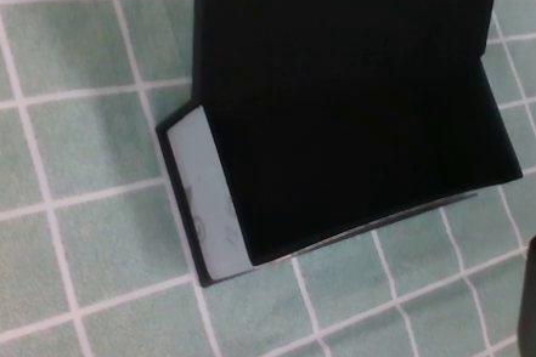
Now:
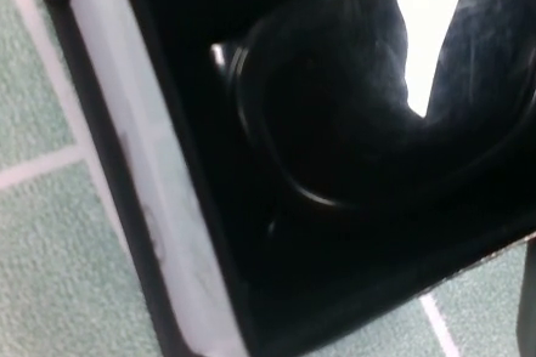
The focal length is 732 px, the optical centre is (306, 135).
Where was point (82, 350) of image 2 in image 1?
[158, 260]
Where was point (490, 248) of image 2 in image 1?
[325, 231]
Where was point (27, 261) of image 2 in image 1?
[140, 221]
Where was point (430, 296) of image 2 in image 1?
[298, 268]
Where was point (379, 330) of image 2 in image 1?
[276, 279]
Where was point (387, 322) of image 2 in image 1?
[279, 276]
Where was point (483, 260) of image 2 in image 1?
[322, 234]
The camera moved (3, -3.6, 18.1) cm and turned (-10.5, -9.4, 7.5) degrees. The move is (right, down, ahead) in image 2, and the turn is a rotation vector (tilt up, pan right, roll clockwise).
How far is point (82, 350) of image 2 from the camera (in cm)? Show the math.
Match in image 1: (158, 260)
Lens distortion: small
Corrected for the turn = (158, 260) rotated by (10.5, 9.4, -7.5) degrees = (290, 134)
Shift in y = 134 − 350 = -216 px
Pixels from centre = 134 − 135 = -1 px
Depth = (focal length × move down − pixels from centre × move ahead) / shift = (732 × (-3.6) − (-1) × 18.1) / (-216) = (-2635.2 − (-18.1)) / (-216) = -2617.1 / (-216) = 12.1 cm
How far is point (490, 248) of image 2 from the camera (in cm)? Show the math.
Match in image 1: (325, 231)
Lens distortion: small
Corrected for the turn = (325, 231) rotated by (10.5, 9.4, -7.5) degrees = (450, 86)
Shift in y = 86 − 248 = -162 px
Pixels from centre = 86 − 135 = -49 px
Depth = (focal length × move down − pixels from centre × move ahead) / shift = (732 × (-3.6) − (-49) × 18.1) / (-162) = (-2635.2 − (-886.9)) / (-162) = -1748.3 / (-162) = 10.8 cm
